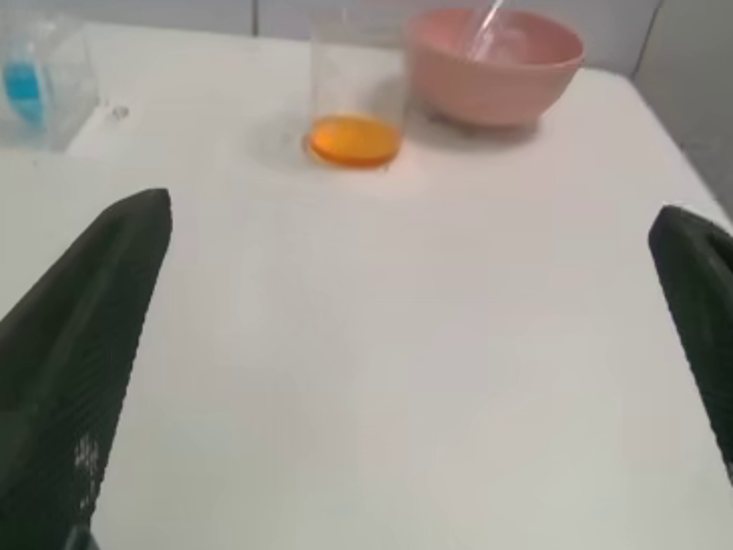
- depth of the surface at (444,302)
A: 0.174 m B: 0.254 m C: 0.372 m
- C
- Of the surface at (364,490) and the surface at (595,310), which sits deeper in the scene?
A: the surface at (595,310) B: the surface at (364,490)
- A
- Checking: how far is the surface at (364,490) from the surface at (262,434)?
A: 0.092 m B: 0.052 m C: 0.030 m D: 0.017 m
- B
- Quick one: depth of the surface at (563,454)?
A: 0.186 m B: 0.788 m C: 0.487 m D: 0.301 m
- D
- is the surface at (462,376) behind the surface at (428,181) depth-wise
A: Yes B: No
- B
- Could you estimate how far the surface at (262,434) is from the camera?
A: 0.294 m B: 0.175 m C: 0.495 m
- A
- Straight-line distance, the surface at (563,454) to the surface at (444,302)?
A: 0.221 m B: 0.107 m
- B
